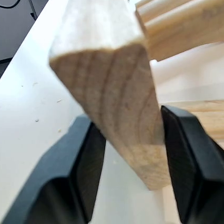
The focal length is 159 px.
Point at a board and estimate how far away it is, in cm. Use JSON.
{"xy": [107, 77], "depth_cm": 5.5}
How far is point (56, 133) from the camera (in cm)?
19.8
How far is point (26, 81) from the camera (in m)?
0.28
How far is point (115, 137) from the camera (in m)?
0.08
